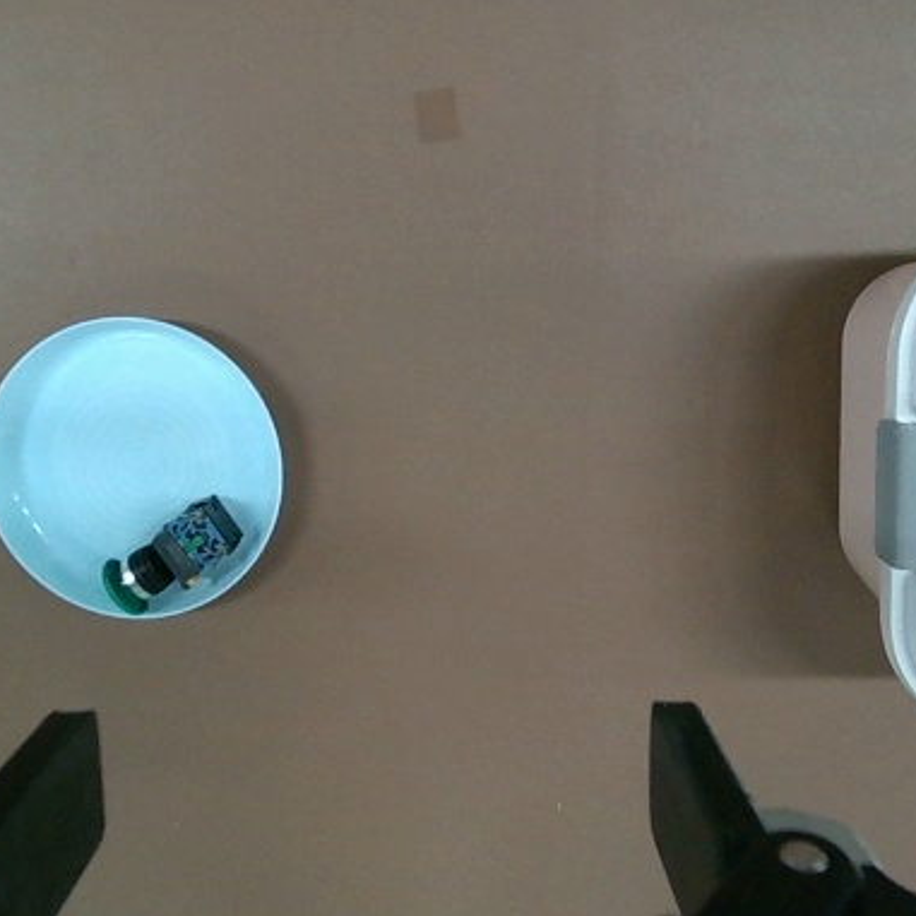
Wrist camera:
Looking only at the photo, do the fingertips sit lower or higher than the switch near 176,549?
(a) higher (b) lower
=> (b)
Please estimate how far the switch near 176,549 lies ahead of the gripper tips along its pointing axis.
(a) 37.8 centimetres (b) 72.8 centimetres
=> (a)
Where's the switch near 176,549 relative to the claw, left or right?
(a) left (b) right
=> (a)
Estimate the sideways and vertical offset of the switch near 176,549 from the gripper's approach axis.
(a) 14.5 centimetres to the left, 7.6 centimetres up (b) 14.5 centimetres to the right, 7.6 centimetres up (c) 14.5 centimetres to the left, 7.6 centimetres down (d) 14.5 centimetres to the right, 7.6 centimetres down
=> (c)
